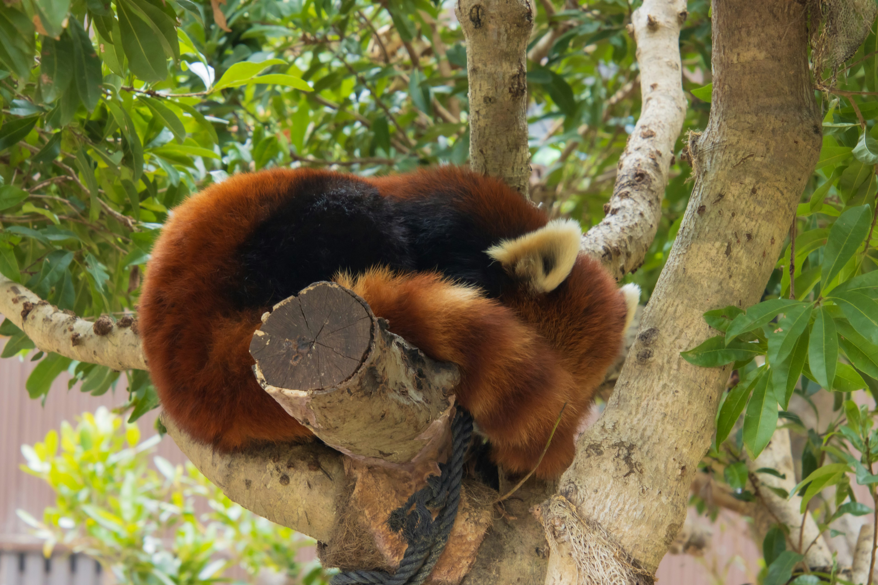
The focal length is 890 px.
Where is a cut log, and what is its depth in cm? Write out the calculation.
Location: (354, 377)
Endpoints: (266, 314), (443, 445)
Span in the image = sqrt((443 - 266)**2 + (445 - 314)**2) = 220 px
Physical span ~ 16.6 cm
Depth = focal length * physical span / span in the image = 890 * 16.6 / 220 = 67.2 cm
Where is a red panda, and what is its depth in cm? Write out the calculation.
Location: (406, 279)
Endpoints: (147, 279), (628, 321)
Span in the image = sqrt((628 - 147)**2 + (321 - 279)**2) = 483 px
Physical span ~ 45.6 cm
Depth = focal length * physical span / span in the image = 890 * 45.6 / 483 = 84.0 cm
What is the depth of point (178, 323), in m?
0.82
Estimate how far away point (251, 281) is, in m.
0.83
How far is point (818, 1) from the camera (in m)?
0.74
